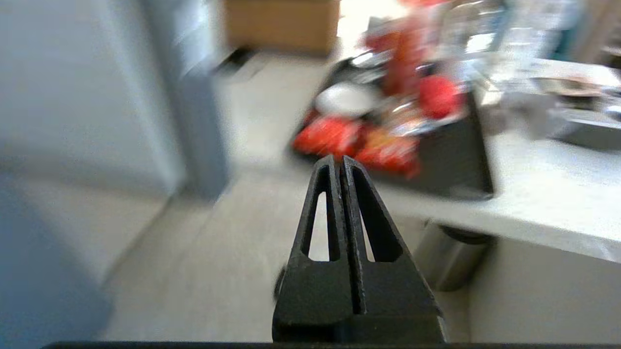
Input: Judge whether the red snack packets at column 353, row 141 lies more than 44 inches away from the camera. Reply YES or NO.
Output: NO
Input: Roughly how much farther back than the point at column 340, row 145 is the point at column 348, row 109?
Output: approximately 3.1 inches
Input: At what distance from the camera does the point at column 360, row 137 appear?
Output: approximately 20.4 inches
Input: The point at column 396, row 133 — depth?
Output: approximately 20.3 inches
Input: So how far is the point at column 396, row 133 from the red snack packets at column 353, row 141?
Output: approximately 2.9 inches
